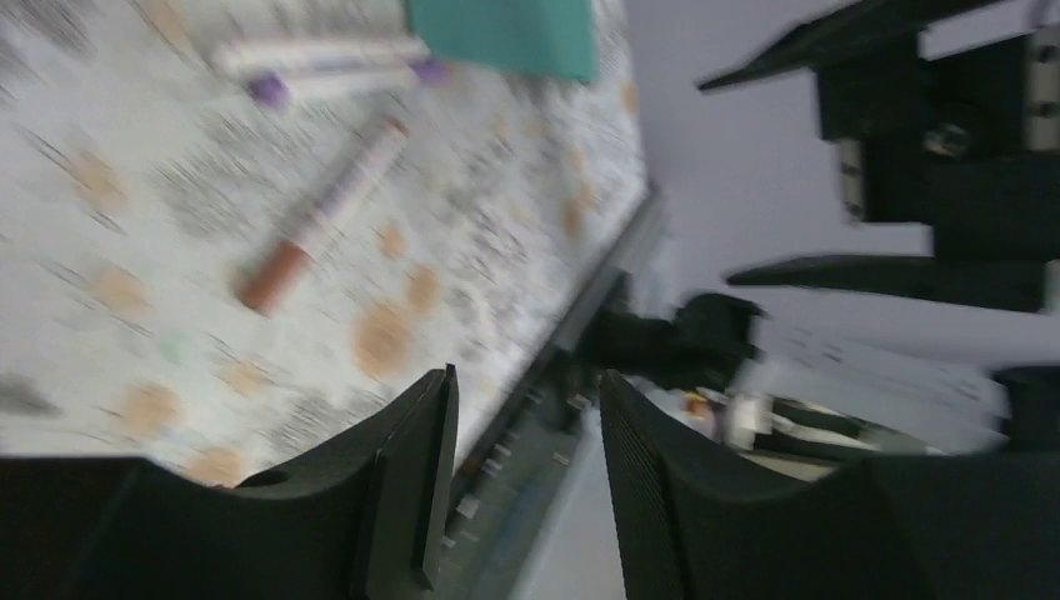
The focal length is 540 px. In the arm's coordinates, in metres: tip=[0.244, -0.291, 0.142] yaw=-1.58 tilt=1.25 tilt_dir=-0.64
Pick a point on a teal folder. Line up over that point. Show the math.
Teal folder: at (528, 36)
Spot straight below the gripper: (237, 351)
Error right in the picture ≈ 0.218 m
Error up in the picture ≈ 0.219 m
Picture right, in the arm's axes = (cos(yaw), sin(yaw)) = (cos(-1.58), sin(-1.58)) = (-0.009, -1.000)
Picture up, in the arm's axes = (-sin(yaw), cos(yaw)) = (1.000, -0.009)
Move = error right × picture right + error up × picture up = 0.218 × (-0.009, -1.000) + 0.219 × (1.000, -0.009) = (0.217, -0.220) m
New position = tip + move = (0.244, -0.291) + (0.217, -0.220) = (0.461, -0.511) m
Distance to move = √(0.217² + (-0.220)²) = 0.309 m
Lined up before the move (within 0.02 m)? 0.309 ≥ 0.02, so no
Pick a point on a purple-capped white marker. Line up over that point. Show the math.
Purple-capped white marker: at (278, 90)
Spot straight below the gripper: (237, 351)
Error right in the picture ≈ 0.012 m
Error up in the picture ≈ 0.107 m
Picture right, in the arm's axes = (cos(yaw), sin(yaw)) = (cos(-1.58), sin(-1.58)) = (-0.009, -1.000)
Picture up, in the arm's axes = (-sin(yaw), cos(yaw)) = (1.000, -0.009)
Move = error right × picture right + error up × picture up = 0.012 × (-0.009, -1.000) + 0.107 × (1.000, -0.009) = (0.107, -0.013) m
New position = tip + move = (0.244, -0.291) + (0.107, -0.013) = (0.351, -0.304) m
Distance to move = √(0.107² + (-0.013)²) = 0.108 m
Lined up before the move (within 0.02 m)? 0.108 ≥ 0.02, so no
